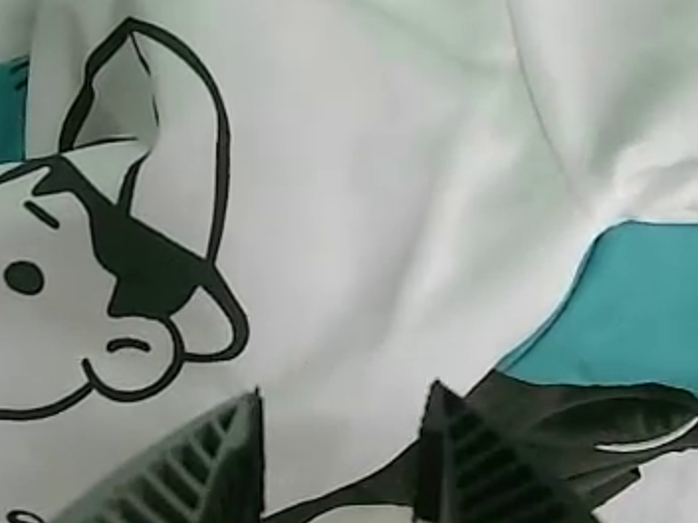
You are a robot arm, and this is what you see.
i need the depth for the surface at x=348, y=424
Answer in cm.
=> Depth: 20.2cm.
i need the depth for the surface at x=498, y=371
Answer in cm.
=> Depth: 21.6cm.
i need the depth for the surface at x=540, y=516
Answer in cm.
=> Depth: 10.1cm.
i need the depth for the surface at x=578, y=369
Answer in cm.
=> Depth: 20.6cm.
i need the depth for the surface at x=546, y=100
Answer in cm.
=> Depth: 20.4cm.
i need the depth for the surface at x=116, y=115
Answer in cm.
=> Depth: 22.2cm.
